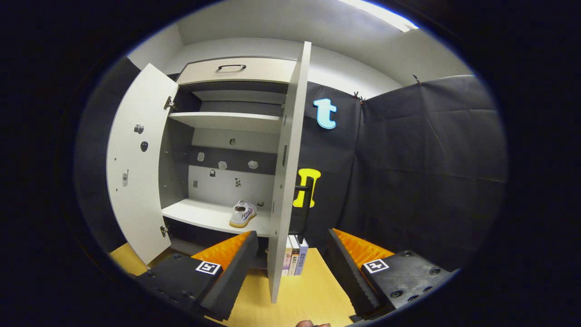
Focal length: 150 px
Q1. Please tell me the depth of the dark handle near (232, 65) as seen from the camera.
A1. Approx. 38.6 centimeters

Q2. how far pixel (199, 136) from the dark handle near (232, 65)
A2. Approx. 46.6 centimeters

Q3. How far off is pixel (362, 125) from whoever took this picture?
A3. Approx. 104.9 centimeters

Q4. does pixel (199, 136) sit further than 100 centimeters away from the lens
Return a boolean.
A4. False

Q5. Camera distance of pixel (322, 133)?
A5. Approx. 102.4 centimeters

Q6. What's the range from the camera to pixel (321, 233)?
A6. Approx. 107.1 centimeters

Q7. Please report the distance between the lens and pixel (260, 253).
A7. Approx. 55.1 centimeters

